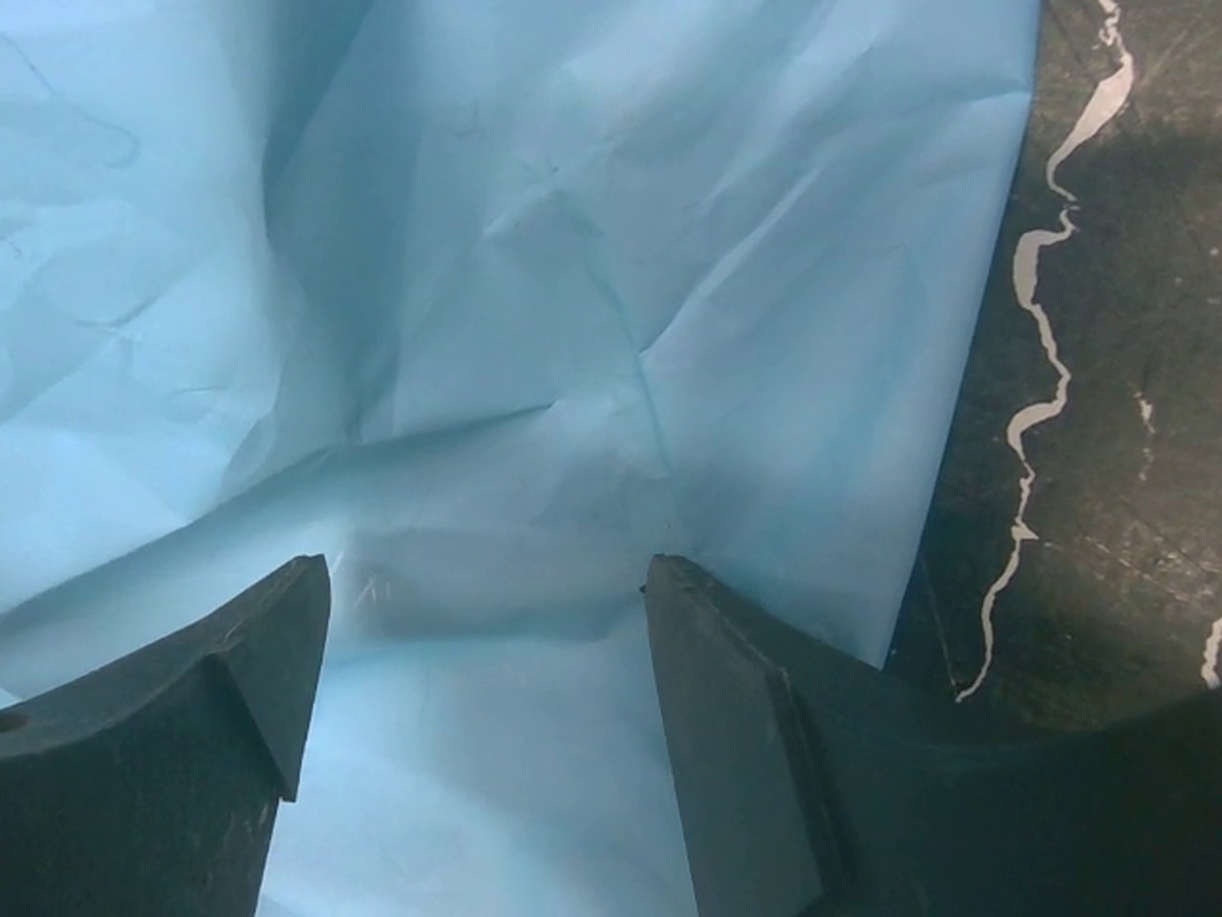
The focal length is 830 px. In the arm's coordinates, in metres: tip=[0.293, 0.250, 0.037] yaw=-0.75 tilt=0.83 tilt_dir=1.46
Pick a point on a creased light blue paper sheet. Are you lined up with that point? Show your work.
Creased light blue paper sheet: at (453, 291)
Going straight down, the gripper lands at: (495, 543)
Gap right in the picture ≈ -0.008 m
Gap up in the picture ≈ 0.048 m
Picture right, in the arm's axes = (cos(yaw), sin(yaw)) = (cos(-0.75), sin(-0.75)) = (0.732, -0.682)
Picture up, in the arm's axes = (-sin(yaw), cos(yaw)) = (0.682, 0.732)
Move = gap right · picture right + gap up · picture up = -0.008 · (0.732, -0.682) + 0.048 · (0.682, 0.732) = (0.027, 0.041) m
New position = tip + move = (0.293, 0.250) + (0.027, 0.041) = (0.320, 0.291) m
Distance to move = √(0.027² + 0.041²) = 0.049 m
Lined up (within 0.02 m)? 0.049 ≥ 0.02, so no
